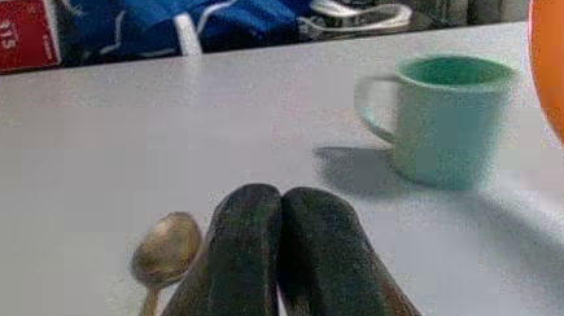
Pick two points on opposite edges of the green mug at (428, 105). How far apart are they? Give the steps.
Actual size: about 9.8 cm
Opposite edges: (407, 177), (444, 55)
Apparent size = sqrt((444 - 407)^2 + (177 - 55)^2) = 127 px
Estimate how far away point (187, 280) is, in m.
0.079
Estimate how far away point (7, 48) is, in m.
0.762
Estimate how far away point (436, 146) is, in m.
0.382
